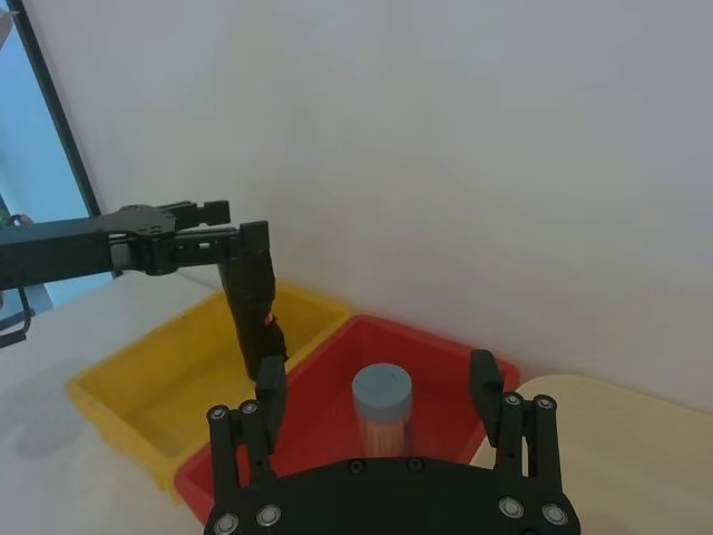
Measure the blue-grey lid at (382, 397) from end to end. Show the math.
True size ~ 4.9 cm
Opposite edges: (382, 363), (382, 421)
Apparent size = 421 - 363 = 58 px
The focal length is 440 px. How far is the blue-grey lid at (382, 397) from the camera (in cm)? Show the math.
Depth = focal length * true size / apparent size = 440 * 4.9 / 58 = 37.2 cm
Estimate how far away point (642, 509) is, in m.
0.327
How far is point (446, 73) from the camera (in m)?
0.321
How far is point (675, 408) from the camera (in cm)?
31.5
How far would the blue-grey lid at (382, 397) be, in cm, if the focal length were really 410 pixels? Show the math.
Depth = focal length * true size / apparent size = 410 * 4.9 / 58 = 34.6 cm
